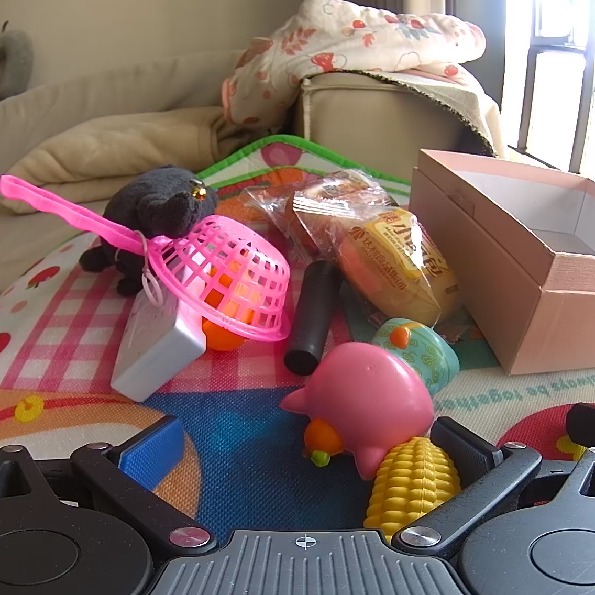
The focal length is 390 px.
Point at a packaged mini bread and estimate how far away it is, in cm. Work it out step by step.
Position in the image: (388, 257)
Edge pixels: (364, 223), (434, 324)
Apparent size = √((434 − 364)² + (324 − 223)²) = 123 px
Physical size ≈ 6.2 cm
Distance from the camera = focal length × physical size ÷ apparent size = 390 × 6.2 ÷ 123 = 19.7 cm
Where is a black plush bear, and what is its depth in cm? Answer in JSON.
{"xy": [165, 201], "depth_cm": 17.0}
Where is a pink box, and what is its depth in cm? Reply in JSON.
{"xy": [569, 279], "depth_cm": 14.5}
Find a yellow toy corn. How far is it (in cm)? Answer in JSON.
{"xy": [418, 477], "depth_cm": 10.3}
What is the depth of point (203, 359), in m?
0.191
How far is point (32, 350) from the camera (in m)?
0.187
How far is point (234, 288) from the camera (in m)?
0.162
